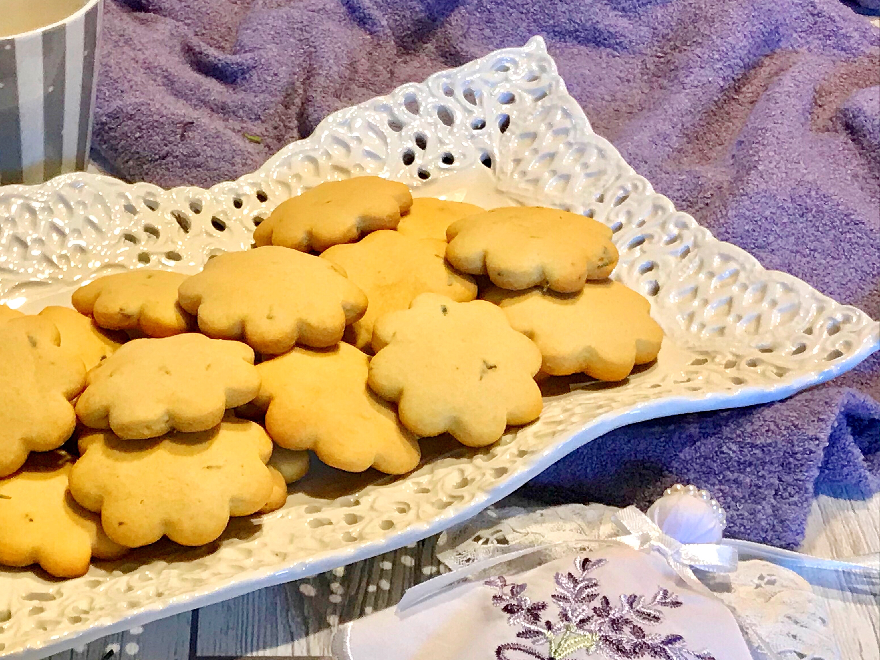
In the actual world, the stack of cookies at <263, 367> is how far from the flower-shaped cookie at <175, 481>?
about 2.2 inches
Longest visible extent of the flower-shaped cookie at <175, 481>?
about 2.4 inches
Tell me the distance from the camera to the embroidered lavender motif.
about 17.6 inches
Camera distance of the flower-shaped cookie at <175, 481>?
about 17.4 inches
